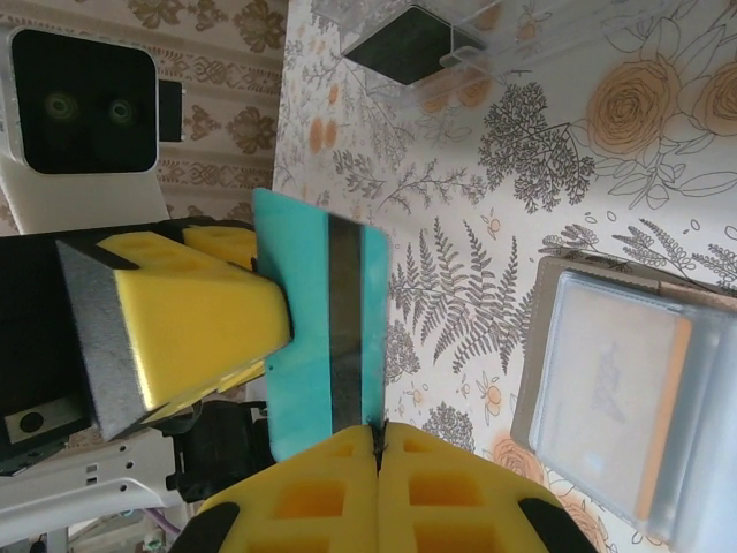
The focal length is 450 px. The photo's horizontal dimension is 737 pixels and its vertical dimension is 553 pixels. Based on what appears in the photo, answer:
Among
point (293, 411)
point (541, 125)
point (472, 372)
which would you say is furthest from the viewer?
point (472, 372)

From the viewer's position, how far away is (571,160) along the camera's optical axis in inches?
8.59

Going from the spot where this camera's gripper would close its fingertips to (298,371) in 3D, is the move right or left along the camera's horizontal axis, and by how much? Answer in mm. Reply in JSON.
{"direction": "left", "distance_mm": 19}

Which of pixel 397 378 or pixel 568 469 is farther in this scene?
pixel 397 378

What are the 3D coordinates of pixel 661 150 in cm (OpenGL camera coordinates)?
(11.8, 5.1, -18.1)

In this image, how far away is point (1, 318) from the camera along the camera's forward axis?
0.117 metres

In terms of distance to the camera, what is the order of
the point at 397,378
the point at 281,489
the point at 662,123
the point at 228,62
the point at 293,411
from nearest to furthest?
the point at 281,489 < the point at 293,411 < the point at 662,123 < the point at 397,378 < the point at 228,62

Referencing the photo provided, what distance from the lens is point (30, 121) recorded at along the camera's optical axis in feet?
0.442

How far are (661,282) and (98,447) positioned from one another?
1.458ft

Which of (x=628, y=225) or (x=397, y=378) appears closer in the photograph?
(x=628, y=225)

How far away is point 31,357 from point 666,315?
21.3cm

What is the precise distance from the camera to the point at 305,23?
52.0 centimetres

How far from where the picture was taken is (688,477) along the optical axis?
0.165 metres

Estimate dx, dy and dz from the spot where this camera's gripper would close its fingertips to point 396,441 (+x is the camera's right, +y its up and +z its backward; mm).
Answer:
(3, 6, 12)

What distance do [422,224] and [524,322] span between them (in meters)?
0.111

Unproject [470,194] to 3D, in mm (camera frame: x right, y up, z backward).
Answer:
(62, 51, -281)

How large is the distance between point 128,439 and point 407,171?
0.341 m

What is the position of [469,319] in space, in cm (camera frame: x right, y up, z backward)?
(6.1, -2.7, -28.4)

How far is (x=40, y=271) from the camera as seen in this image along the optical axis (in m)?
0.120

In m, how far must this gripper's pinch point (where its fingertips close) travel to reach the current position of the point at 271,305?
0.040

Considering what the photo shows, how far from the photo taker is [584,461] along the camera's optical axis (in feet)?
0.665

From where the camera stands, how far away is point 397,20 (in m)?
0.257

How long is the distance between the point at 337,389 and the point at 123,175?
4.59 inches

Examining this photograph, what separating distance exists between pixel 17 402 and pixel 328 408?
92 mm

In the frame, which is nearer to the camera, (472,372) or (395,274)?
(472,372)

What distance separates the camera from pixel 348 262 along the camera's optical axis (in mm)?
91

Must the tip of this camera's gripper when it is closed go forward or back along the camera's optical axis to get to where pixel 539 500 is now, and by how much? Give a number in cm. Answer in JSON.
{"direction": "back", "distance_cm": 3.2}
